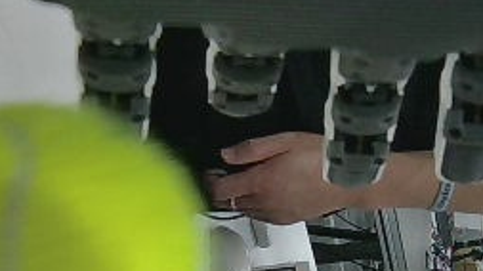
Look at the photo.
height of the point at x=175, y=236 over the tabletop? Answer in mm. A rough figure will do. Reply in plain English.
Relative to the tabletop, the height of the point at x=175, y=236 is 197 mm.
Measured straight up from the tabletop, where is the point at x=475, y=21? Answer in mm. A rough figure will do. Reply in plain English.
The point at x=475, y=21 is 245 mm above the tabletop.
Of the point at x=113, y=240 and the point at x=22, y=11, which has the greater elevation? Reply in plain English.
The one that's higher is the point at x=113, y=240.
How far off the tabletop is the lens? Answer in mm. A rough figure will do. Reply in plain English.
The camera is 246 mm above the tabletop.
